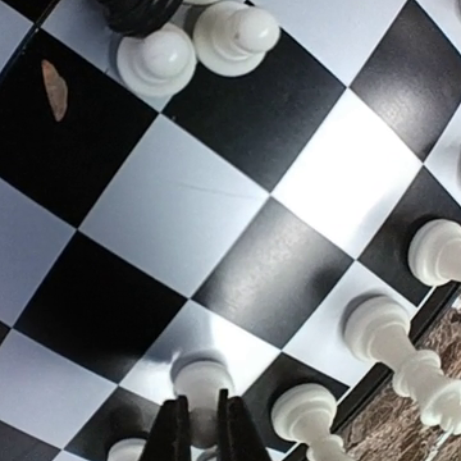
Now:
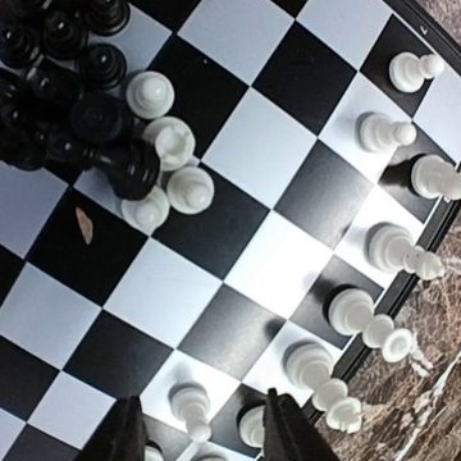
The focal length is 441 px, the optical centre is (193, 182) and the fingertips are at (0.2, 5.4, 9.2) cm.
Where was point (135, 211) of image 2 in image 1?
[140, 65]
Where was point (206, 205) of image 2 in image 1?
[265, 50]
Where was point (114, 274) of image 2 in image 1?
[99, 173]
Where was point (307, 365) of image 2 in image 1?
[380, 328]
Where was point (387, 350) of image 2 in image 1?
out of view
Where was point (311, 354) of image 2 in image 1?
[385, 311]
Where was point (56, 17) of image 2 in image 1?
out of view
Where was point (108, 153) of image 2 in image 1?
out of view
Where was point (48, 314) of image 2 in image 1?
out of view
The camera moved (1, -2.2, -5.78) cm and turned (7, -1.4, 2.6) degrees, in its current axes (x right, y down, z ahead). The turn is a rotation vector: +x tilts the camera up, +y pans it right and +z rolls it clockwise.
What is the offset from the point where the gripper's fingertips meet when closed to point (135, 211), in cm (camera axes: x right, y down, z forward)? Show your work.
Same point in image 1: (140, 65)
Lens distortion: small
With the camera's turn undone = (140, 65) rotated by (-7, 1.4, -2.6) degrees = (148, 124)
Disparity in y = 124 - 211 = -87 px
Pixels from centre = 124 - 182 = -58 px
Depth = (focal length * move down - pixels from centre * move ahead) / disparity = (441 * (-2.2) - (-58) * (-5.78)) / (-87) = (-970.2 - 335.24) / (-87) = -1305.44 / (-87) = 15.0 cm
Right of the camera = (x - centre x) * depth / focal length = (135 - 193) * 15.0 / 441 = -2.0 cm
Down from the camera = (y - centre y) * depth / focal length = (211 - 182) * 15.0 / 441 = 1.0 cm
From the fingertips = (right, down, depth) - fingertips = (-2.0, 1.0, 15.0) - (0.2, 5.4, 9.2) = (-2.2, -4.4, 5.8) cm
Between the fingers? no
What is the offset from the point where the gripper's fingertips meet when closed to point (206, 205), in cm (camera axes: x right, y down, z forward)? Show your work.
Same point in image 1: (265, 50)
Lens distortion: small
With the camera's turn undone = (265, 50) rotated by (-7, 1.4, -2.6) degrees = (269, 103)
Disparity in y = 103 - 205 = -102 px
Pixels from centre = 103 - 182 = -79 px
Depth = (focal length * move down - pixels from centre * move ahead) / disparity = (441 * (-2.2) - (-79) * (-5.78)) / (-102) = (-970.2 - 456.62) / (-102) = -1426.82 / (-102) = 14.0 cm
Right of the camera = (x - centre x) * depth / focal length = (206 - 193) * 14.0 / 441 = 0.4 cm
Down from the camera = (y - centre y) * depth / focal length = (205 - 182) * 14.0 / 441 = 0.7 cm
From the fingertips = (right, down, depth) - fingertips = (0.4, 0.7, 14.0) - (0.2, 5.4, 9.2) = (0.2, -4.7, 4.8) cm
Between the fingers? no
